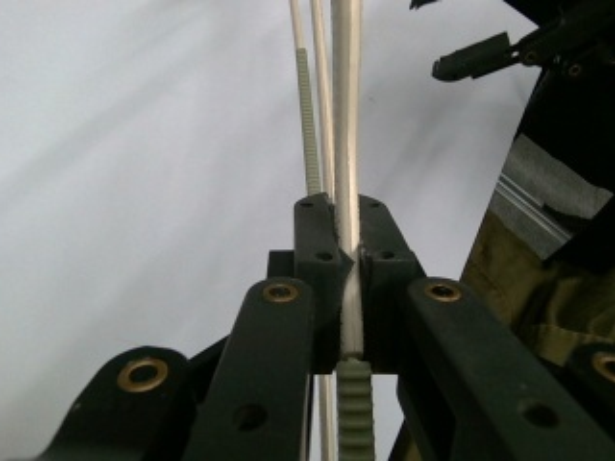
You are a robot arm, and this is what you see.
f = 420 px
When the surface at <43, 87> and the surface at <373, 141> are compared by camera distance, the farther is the surface at <373, 141>.
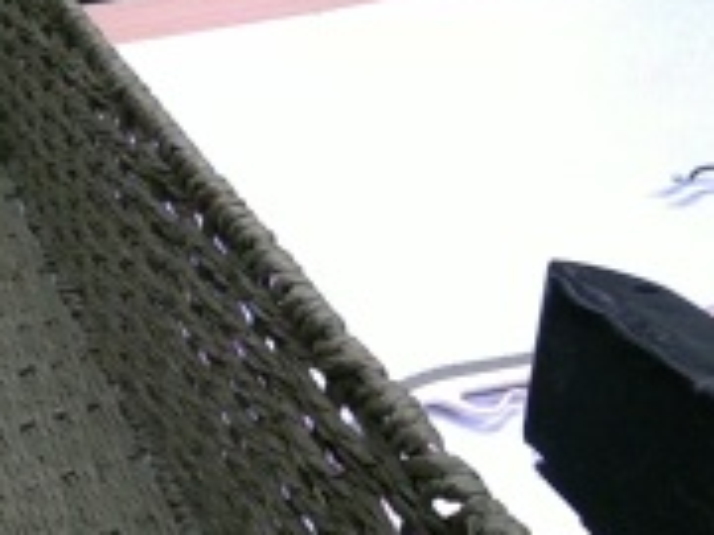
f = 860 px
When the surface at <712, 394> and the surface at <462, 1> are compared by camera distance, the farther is the surface at <462, 1>.
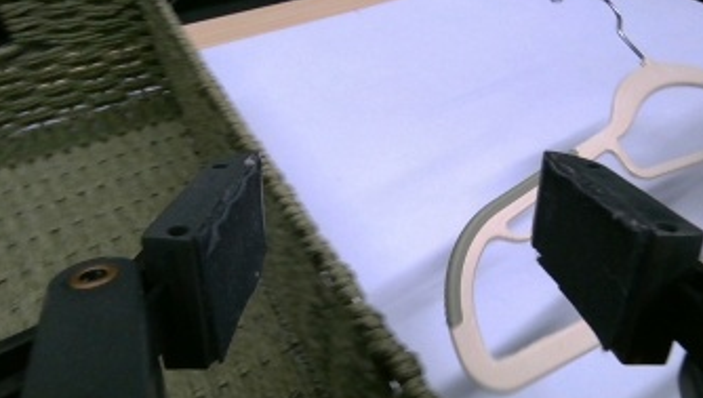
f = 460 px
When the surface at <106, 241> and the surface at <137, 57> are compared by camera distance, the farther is the surface at <137, 57>.
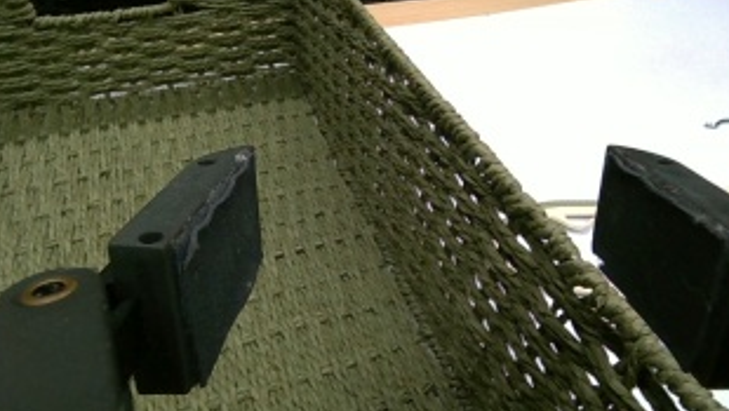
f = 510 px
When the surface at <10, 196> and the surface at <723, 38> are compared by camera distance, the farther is the surface at <723, 38>.
